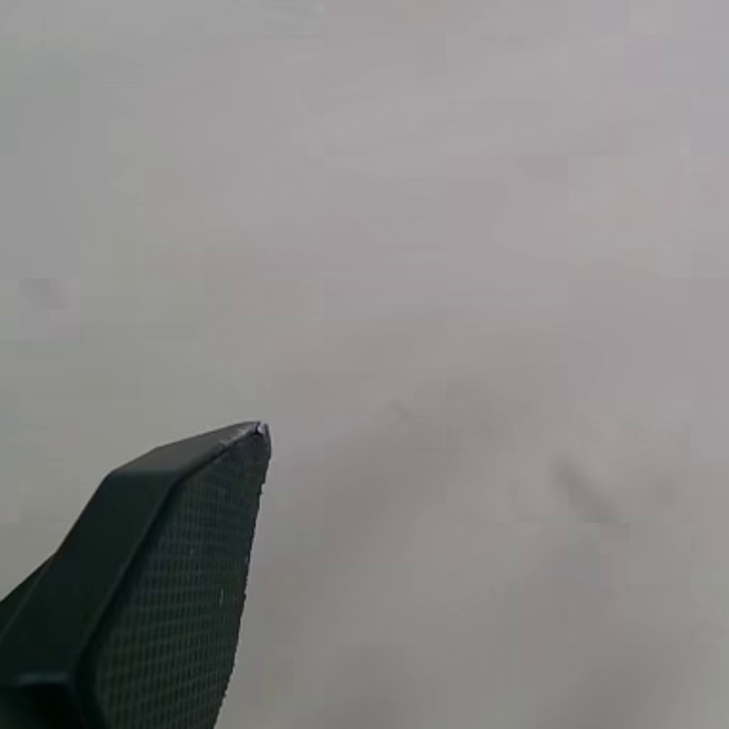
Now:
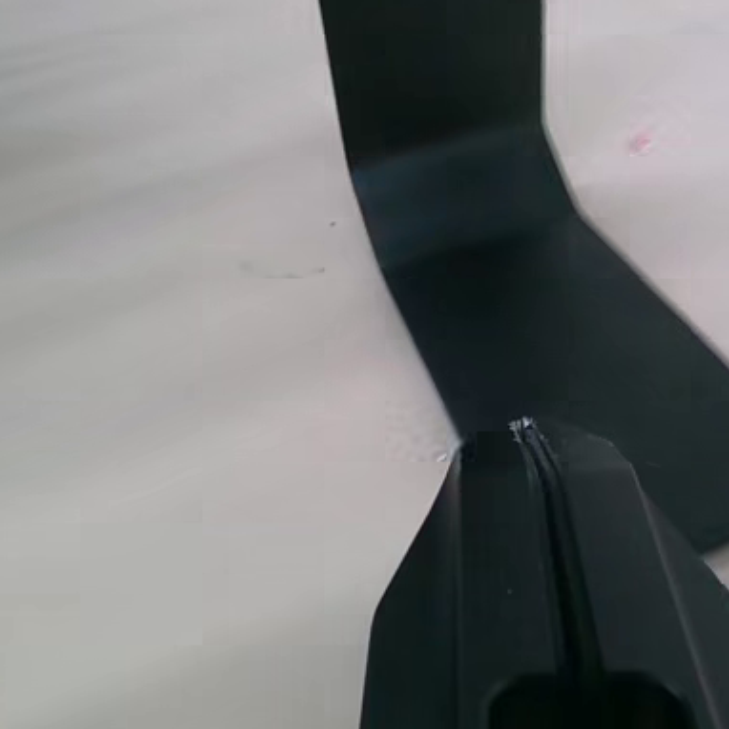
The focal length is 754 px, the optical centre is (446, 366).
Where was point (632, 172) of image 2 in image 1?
out of view
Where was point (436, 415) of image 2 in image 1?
out of view
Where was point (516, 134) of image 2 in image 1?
out of view
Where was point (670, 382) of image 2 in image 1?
out of view
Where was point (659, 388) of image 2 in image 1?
out of view
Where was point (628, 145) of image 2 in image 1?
out of view
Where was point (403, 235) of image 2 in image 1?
out of view
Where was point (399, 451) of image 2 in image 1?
out of view
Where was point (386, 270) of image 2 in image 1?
out of view
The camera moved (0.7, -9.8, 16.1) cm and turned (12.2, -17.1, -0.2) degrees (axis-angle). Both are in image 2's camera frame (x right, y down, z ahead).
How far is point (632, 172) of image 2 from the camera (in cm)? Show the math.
In image 1: out of view, so can't triangulate
Depth ≈ 20.9 cm
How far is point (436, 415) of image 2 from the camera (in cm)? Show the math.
In image 1: out of view, so can't triangulate
Depth ≈ 14.5 cm
